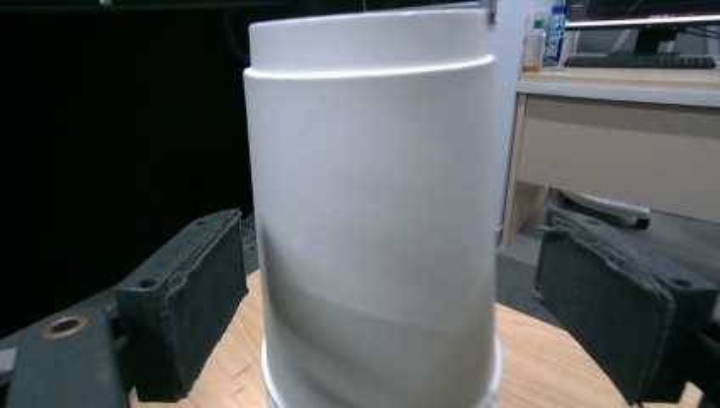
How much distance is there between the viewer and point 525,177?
1.50 meters

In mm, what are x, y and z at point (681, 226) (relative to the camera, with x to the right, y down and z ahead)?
(1457, 105, 1654)

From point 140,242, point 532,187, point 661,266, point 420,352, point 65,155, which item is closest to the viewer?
point 661,266

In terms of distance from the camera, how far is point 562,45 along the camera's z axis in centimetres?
138.9

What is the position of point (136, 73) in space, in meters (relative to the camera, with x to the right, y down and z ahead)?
(-0.674, -0.393, 1.110)

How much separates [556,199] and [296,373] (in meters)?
2.15

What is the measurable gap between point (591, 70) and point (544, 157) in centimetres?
34.4

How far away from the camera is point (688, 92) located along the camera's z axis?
3.442ft

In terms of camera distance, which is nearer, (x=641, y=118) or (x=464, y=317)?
(x=464, y=317)

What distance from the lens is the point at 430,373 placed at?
10.5 centimetres

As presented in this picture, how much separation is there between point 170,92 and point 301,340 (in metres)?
1.31

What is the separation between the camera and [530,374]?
405 millimetres

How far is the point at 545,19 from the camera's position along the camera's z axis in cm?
129.9

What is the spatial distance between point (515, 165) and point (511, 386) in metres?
1.24

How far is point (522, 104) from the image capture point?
1.37 m

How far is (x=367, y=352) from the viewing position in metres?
0.10

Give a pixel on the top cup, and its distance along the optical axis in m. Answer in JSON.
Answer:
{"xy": [374, 204], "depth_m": 0.088}

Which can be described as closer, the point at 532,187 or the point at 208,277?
the point at 208,277
